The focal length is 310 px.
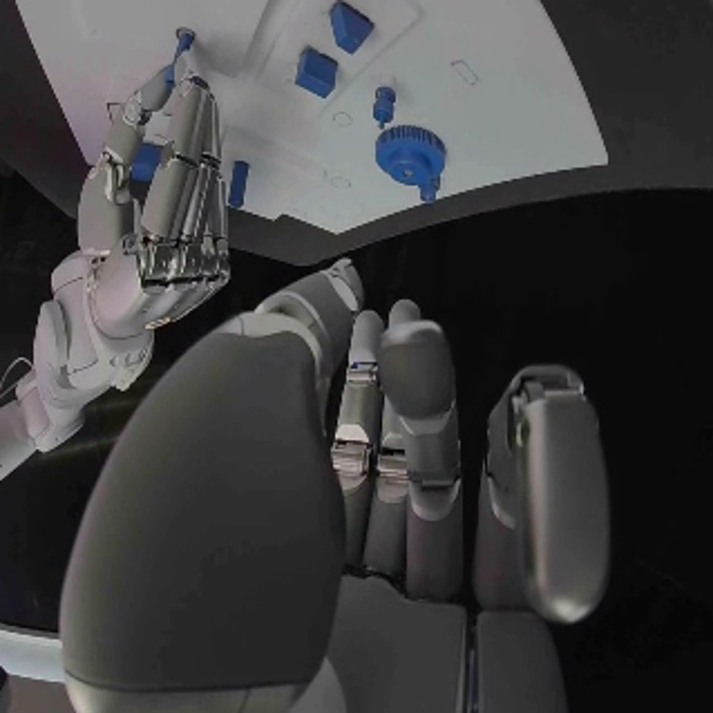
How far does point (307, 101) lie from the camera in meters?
0.195

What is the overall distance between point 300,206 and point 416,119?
217 mm

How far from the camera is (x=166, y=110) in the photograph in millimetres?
179

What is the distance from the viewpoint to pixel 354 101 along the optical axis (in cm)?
20.0

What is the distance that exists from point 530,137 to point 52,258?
147.5 centimetres

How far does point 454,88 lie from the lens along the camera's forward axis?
171 mm

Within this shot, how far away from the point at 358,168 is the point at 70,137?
34.1cm

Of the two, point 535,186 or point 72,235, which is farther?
point 72,235

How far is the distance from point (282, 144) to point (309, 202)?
0.112m

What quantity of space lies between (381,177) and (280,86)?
0.457 ft

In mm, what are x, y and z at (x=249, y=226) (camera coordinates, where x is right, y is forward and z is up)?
(-185, 496, 189)

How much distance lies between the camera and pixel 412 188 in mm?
306

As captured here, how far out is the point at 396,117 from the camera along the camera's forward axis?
0.693 ft

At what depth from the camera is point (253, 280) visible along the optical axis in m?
1.233

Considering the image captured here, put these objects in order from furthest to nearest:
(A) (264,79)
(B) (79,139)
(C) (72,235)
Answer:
(C) (72,235), (B) (79,139), (A) (264,79)

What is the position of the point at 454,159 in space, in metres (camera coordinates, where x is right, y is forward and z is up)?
(0.090, 0.244, 0.139)

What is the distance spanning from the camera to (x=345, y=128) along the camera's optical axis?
0.232 meters

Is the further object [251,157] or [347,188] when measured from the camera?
[347,188]

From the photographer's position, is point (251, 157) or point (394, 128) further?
point (251, 157)

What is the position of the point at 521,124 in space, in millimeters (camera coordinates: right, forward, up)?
(124, 183, 135)

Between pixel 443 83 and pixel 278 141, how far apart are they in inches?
6.18

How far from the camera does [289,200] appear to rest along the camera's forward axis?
0.348 metres

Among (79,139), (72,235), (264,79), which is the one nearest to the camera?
(264,79)
